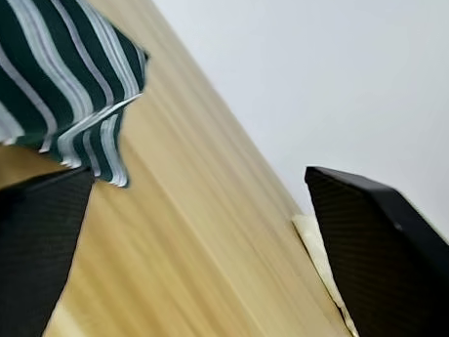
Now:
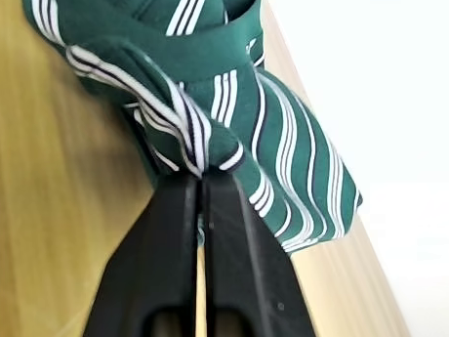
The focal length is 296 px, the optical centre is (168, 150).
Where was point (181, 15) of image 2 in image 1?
out of view
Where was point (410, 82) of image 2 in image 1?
out of view
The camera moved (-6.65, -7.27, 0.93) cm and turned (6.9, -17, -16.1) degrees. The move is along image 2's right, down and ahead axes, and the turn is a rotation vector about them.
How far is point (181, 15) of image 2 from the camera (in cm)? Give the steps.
In image 1: out of view, so can't triangulate
Estimated depth ≈ 15.5 cm
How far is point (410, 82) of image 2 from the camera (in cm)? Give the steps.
In image 1: out of view, so can't triangulate
Estimated depth ≈ 55.2 cm
